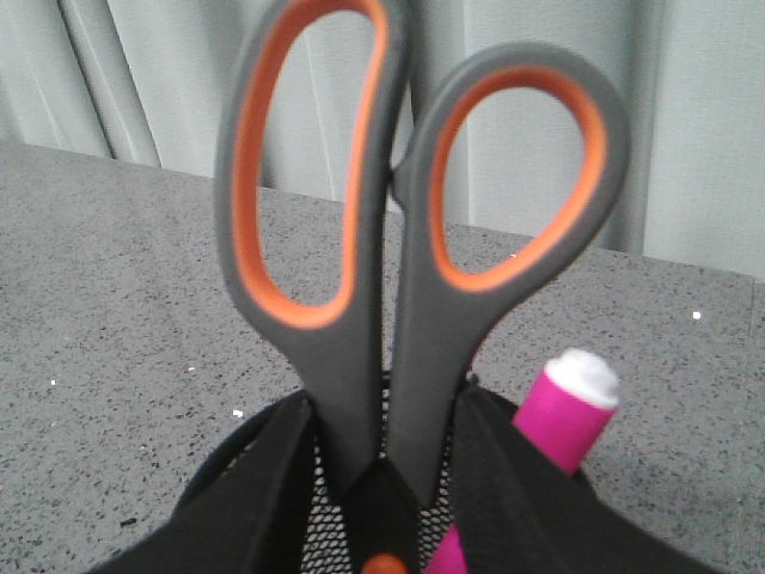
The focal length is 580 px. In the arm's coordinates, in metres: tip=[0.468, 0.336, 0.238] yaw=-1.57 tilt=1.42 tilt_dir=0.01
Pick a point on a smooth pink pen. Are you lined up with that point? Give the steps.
Smooth pink pen: pixel (569, 405)
Spot straight below the gripper: (390, 433)
Offset right in the image ≈ 0.033 m
Offset up in the image ≈ -0.006 m, ignoring height (the point only appears above the landing spot because of the viewpoint)
Image right, in the arm's axes = (cos(yaw), sin(yaw)) = (cos(-1.57), sin(-1.57)) = (0.001, -1.000)
Image up, in the arm's axes = (-sin(yaw), cos(yaw)) = (1.000, 0.001)
Move = offset right × image right + offset up × image up = 0.033 × (0.001, -1.000) + (-0.006) × (1.000, 0.001) = (-0.006, -0.033) m
New position = tip + move = (0.468, 0.336) + (-0.006, -0.033) = (0.462, 0.303) m
Distance to move = √((-0.006)² + (-0.033)²) = 0.034 m
Lined up (within 0.02 m)? 0.034 ≥ 0.02, so no
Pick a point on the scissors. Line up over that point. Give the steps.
Scissors: pixel (450, 307)
Spot straight below the gripper: (390, 433)
Offset right in the image ≈ 0.015 m
Offset up in the image ≈ 0.013 m
Image right, in the arm's axes = (cos(yaw), sin(yaw)) = (cos(-1.57), sin(-1.57)) = (0.001, -1.000)
Image up, in the arm's axes = (-sin(yaw), cos(yaw)) = (1.000, 0.001)
Move = offset right × image right + offset up × image up = 0.015 × (0.001, -1.000) + 0.013 × (1.000, 0.001) = (0.013, -0.015) m
New position = tip + move = (0.468, 0.336) + (0.013, -0.015) = (0.481, 0.321) m
Distance to move = √(0.013² + (-0.015)²) = 0.01985 m
Lined up before the move (within 0.02 m)? 0.01985 < 0.02, so yes
